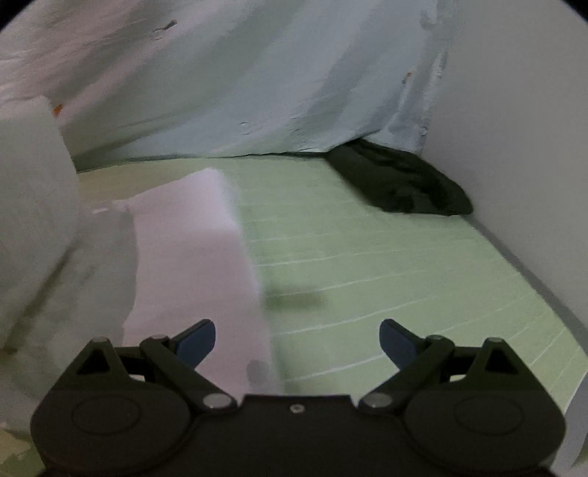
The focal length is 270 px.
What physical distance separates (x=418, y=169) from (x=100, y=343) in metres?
0.50

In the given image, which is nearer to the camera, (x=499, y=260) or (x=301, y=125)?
(x=499, y=260)

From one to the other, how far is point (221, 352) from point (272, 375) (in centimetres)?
4.3

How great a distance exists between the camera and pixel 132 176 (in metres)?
0.40

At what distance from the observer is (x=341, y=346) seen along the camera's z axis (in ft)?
0.70

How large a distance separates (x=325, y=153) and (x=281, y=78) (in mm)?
199

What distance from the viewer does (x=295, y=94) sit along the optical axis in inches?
18.38

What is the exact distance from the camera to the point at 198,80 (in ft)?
1.30

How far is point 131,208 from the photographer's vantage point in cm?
29.7

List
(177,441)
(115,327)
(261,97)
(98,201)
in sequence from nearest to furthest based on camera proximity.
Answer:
(177,441) < (115,327) < (98,201) < (261,97)

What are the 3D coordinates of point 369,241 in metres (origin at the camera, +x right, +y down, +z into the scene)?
(0.092, -0.018, 0.356)

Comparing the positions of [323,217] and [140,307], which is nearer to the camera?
[140,307]

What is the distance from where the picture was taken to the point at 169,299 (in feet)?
0.72

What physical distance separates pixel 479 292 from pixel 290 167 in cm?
40.3

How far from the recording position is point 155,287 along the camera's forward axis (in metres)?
0.23

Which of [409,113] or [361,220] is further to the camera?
[409,113]

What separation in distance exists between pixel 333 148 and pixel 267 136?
0.15 m

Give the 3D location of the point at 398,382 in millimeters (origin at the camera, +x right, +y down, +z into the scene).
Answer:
(25, 33, 61)

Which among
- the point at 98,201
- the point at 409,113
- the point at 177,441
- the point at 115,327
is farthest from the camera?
the point at 409,113

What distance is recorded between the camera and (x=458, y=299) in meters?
0.28

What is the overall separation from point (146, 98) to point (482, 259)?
25.44 inches

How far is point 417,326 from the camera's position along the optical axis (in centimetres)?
24.1

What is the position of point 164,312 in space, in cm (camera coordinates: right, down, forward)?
(-11.5, 4.9, 20.8)
